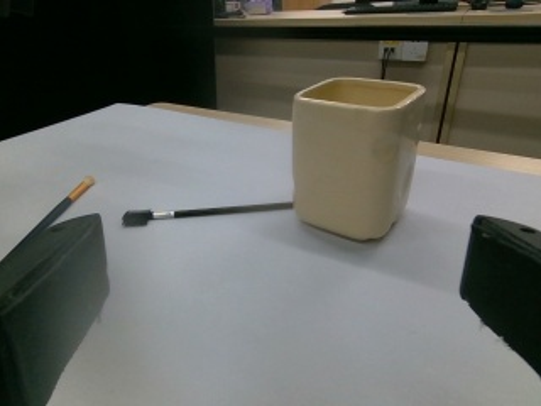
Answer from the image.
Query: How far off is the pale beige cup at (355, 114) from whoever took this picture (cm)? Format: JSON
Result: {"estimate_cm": 24.3}
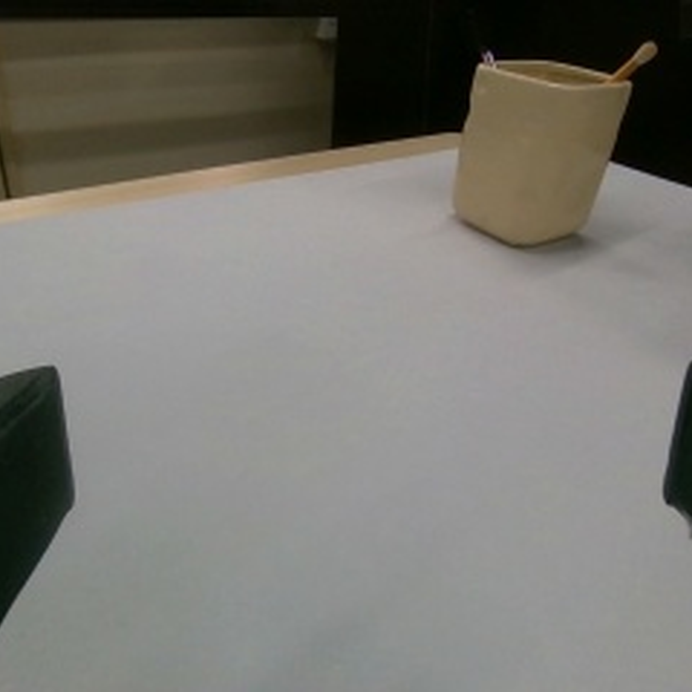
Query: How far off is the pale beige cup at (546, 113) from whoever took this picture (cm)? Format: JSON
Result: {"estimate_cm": 38.7}
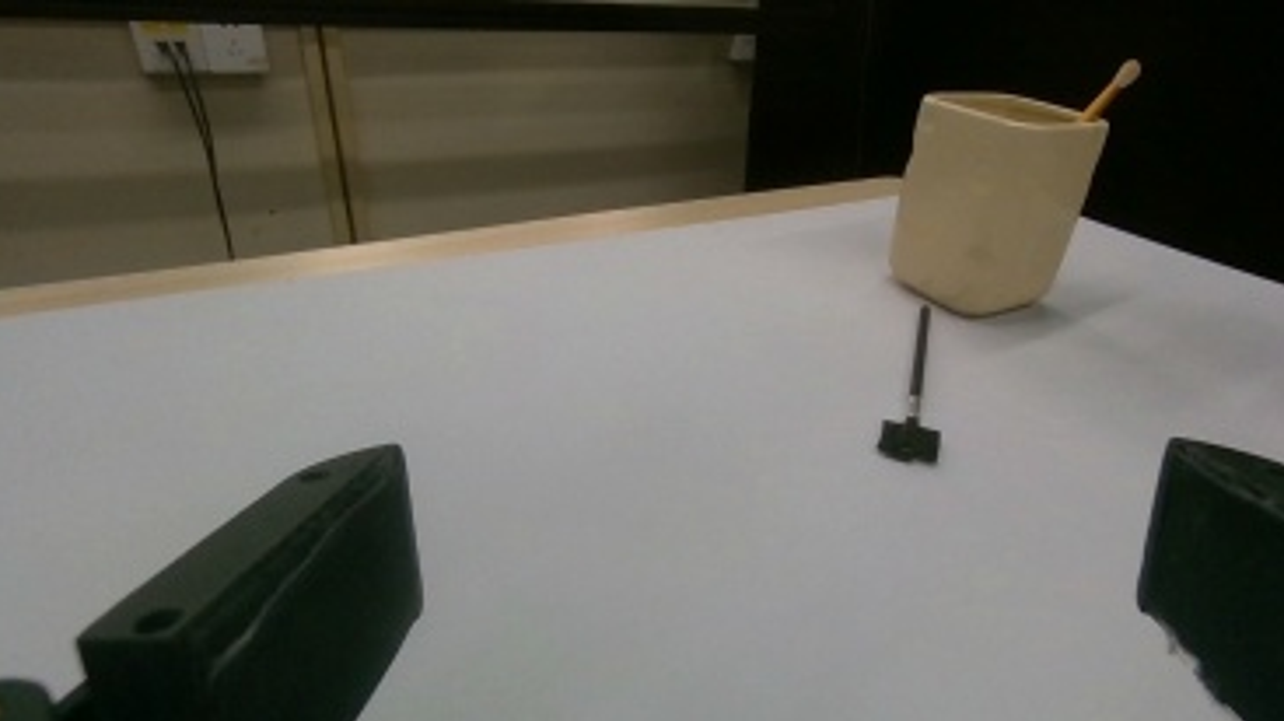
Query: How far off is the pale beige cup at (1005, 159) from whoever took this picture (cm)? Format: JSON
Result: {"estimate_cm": 39.1}
